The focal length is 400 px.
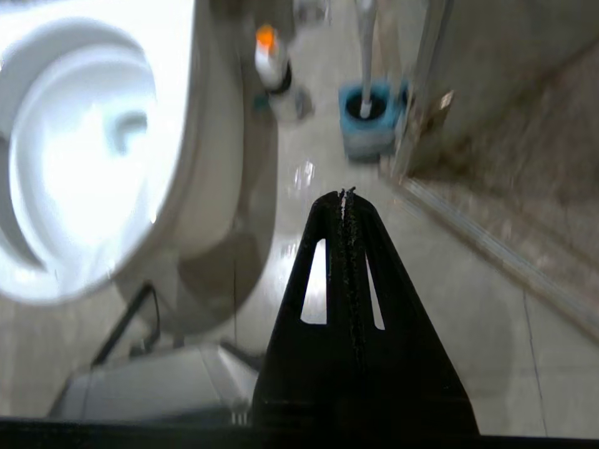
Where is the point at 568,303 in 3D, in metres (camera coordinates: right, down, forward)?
(0.478, 0.141, 0.713)

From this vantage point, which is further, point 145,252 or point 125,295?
point 125,295

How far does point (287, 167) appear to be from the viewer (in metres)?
0.921

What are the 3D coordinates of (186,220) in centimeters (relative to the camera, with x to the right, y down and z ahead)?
(-21.2, -0.7, 75.3)

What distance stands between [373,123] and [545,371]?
548mm

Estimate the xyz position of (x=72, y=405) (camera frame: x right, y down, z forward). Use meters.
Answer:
(-0.356, 0.282, 0.627)

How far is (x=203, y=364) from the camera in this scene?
60.3 cm

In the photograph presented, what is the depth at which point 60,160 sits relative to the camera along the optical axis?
0.694m

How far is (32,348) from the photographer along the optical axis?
0.929 meters

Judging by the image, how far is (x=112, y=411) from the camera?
612 mm

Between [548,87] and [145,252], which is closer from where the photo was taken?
[145,252]

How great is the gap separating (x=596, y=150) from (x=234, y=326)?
81.5 centimetres

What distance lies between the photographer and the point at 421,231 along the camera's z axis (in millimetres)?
831

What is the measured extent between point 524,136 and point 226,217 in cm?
64.2

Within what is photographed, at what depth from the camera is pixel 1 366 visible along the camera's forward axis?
93.2 centimetres

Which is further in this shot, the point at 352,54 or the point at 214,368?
the point at 352,54

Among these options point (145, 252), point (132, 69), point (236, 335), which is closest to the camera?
point (145, 252)

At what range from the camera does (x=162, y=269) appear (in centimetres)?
92.2

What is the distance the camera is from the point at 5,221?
1.903 feet

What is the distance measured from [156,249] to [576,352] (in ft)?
2.464

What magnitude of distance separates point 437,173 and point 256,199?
1.287 feet

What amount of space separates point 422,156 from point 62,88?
0.644m

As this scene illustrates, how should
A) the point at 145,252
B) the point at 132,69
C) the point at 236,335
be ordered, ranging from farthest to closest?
the point at 236,335
the point at 132,69
the point at 145,252
